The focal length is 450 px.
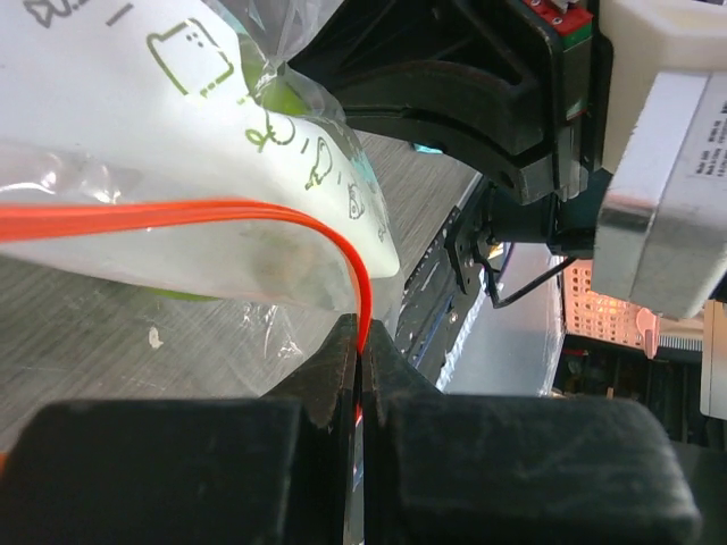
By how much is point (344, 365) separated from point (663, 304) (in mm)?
76

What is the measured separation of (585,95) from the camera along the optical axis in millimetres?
125

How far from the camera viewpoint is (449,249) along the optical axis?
1.334 feet

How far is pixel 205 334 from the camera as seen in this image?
7.61 inches

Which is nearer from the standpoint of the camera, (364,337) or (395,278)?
(364,337)

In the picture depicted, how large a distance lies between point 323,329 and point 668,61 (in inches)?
8.07

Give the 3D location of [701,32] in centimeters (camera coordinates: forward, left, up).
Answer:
(9.5, -7.3, 5.2)

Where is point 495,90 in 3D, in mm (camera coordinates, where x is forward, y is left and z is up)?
(120, -36, 50)

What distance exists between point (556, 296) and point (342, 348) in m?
0.855

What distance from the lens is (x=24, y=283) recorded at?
0.136m

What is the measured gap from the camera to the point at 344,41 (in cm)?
17.5

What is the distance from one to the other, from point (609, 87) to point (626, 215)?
0.053m

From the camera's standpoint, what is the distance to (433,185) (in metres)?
0.375

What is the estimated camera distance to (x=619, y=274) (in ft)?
0.338

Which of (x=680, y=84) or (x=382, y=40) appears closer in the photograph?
(x=680, y=84)

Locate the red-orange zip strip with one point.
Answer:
(226, 212)

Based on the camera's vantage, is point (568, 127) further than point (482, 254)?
No

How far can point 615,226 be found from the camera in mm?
91
